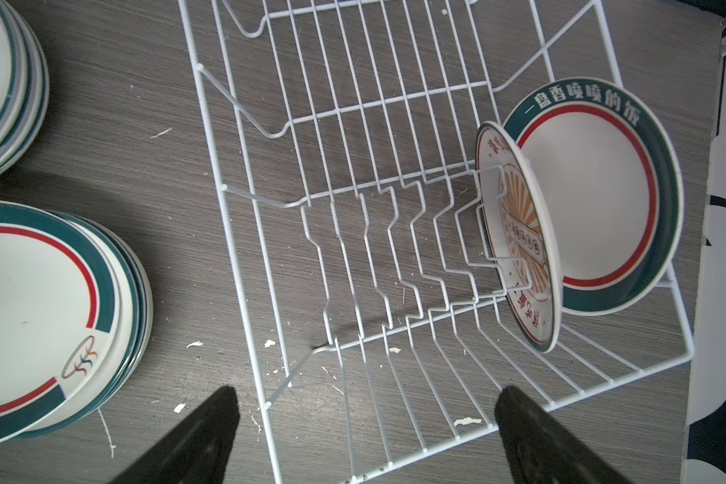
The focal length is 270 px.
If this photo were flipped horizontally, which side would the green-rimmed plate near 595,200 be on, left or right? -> left
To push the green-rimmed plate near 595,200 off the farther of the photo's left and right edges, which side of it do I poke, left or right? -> right
